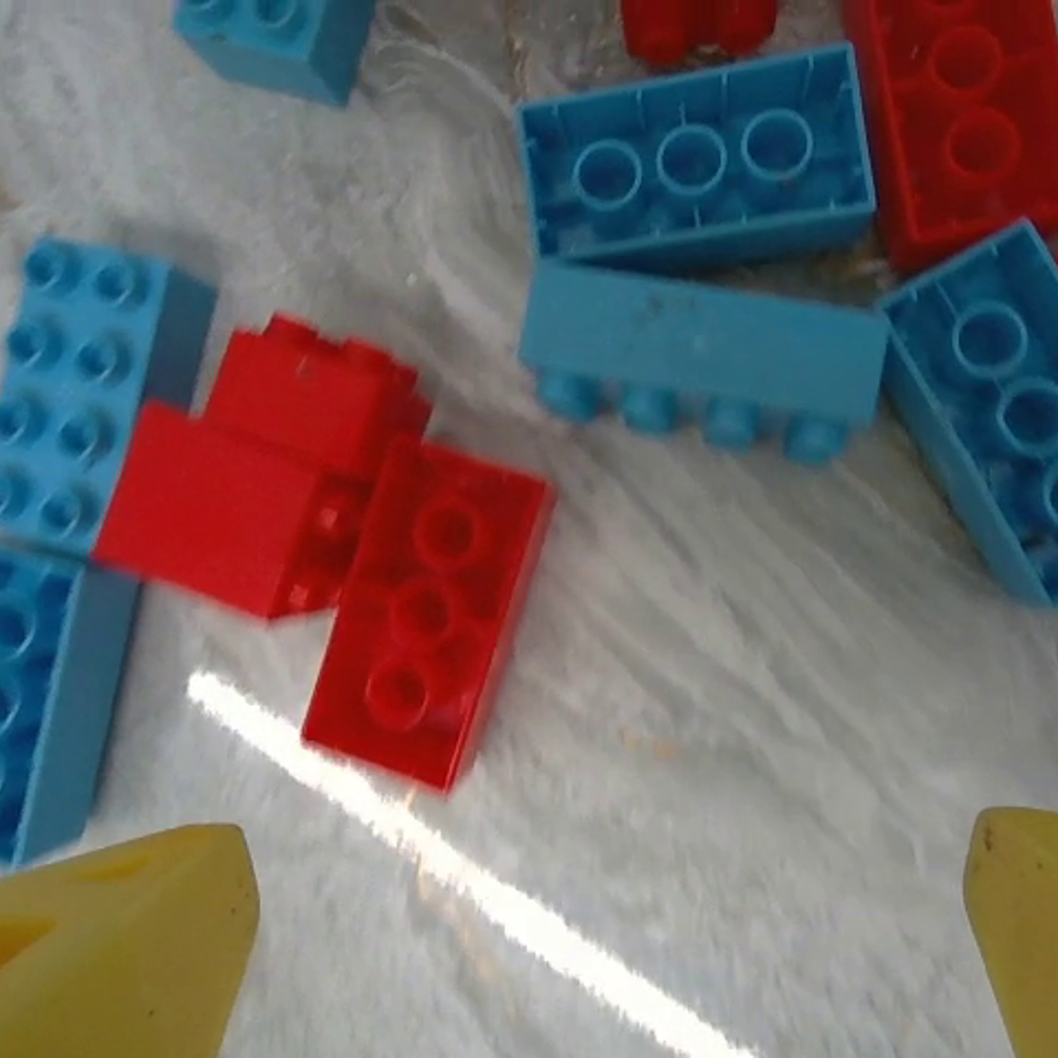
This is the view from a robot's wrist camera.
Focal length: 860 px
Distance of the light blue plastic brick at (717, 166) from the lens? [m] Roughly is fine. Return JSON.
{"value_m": 0.16}
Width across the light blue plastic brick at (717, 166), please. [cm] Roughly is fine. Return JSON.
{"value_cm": 3}
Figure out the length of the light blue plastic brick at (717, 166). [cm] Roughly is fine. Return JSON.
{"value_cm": 6}
